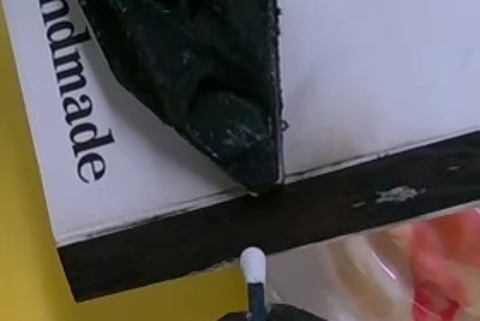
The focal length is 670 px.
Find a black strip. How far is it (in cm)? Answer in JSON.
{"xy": [324, 210], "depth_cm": 10.9}
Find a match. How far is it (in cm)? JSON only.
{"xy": [254, 282], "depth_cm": 10.8}
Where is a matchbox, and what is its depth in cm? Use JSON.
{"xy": [393, 40], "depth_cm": 10.8}
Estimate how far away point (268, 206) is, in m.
0.111
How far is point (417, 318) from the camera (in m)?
0.181
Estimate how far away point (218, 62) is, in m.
0.106
